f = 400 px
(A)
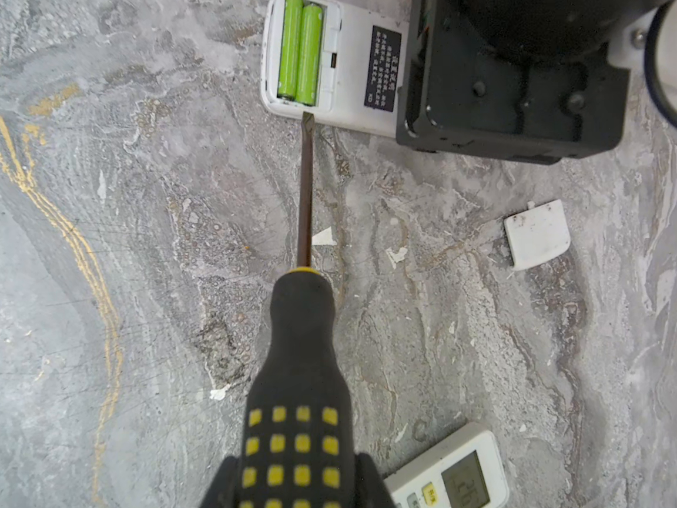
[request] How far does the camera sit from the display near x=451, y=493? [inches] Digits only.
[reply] 9.9
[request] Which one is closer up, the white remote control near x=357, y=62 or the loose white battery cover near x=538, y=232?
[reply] white remote control
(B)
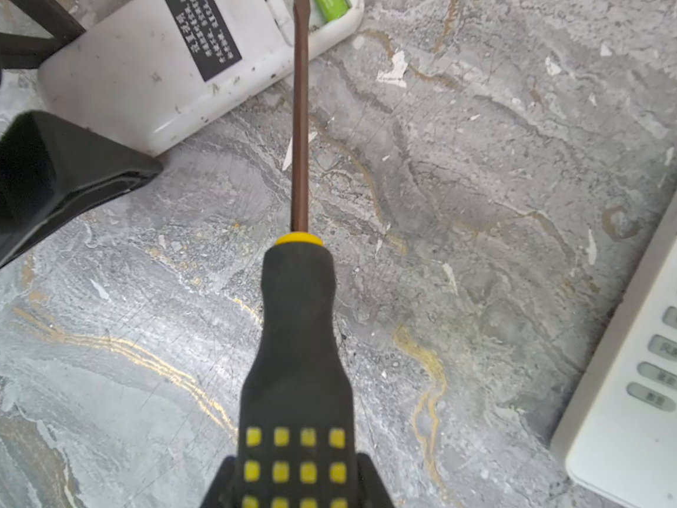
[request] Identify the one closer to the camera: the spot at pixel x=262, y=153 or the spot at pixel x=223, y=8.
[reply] spot at pixel x=223, y=8
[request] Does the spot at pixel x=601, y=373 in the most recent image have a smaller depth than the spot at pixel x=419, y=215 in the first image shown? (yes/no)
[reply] Yes.
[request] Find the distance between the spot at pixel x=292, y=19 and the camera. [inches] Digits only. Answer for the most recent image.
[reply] 5.9
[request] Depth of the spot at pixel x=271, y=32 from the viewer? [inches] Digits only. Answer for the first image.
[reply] 7.3
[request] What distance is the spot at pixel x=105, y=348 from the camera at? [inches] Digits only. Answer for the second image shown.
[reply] 6.9
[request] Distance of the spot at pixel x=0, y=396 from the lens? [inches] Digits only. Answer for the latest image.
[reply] 7.0
